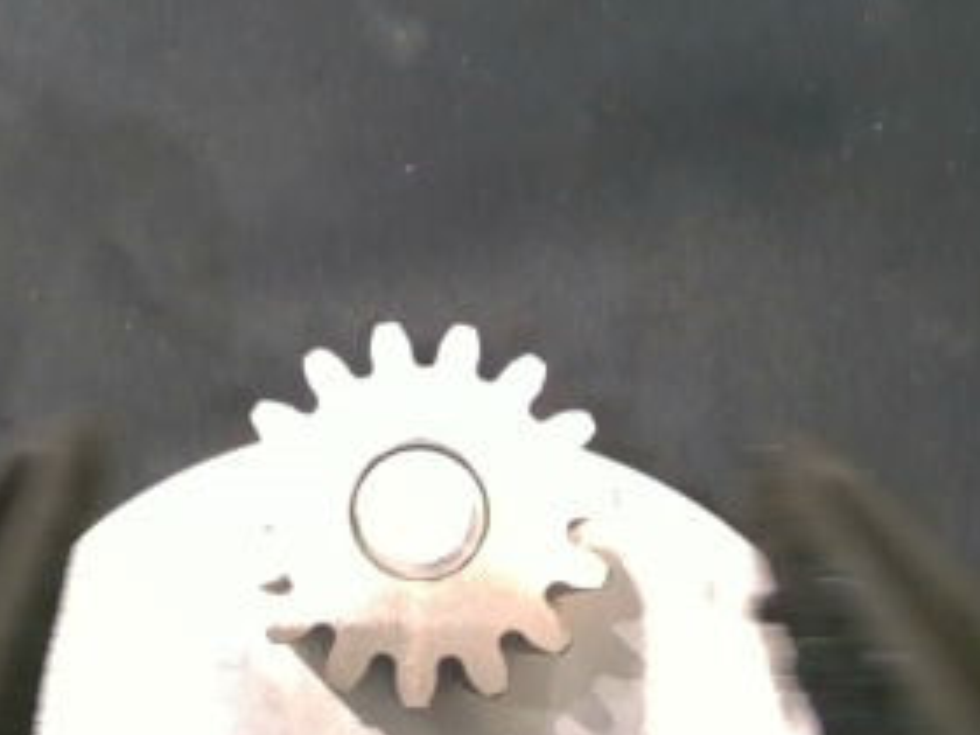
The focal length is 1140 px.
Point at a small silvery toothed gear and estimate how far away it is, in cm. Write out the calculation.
Pixel: (428, 554)
Edge pixels: (272, 525), (579, 500)
Size in pixels = √((579 − 272)² + (525 − 500)²) = 308 px
Actual size ≈ 3.7 cm
Distance from the camera = focal length × actual size ÷ size in pixels = 1140 × 3.7 ÷ 308 = 13.7 cm
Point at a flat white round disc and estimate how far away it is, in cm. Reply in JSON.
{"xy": [145, 694], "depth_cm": 14.2}
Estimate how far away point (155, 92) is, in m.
0.164
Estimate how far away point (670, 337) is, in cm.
15.8
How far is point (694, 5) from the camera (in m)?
0.165
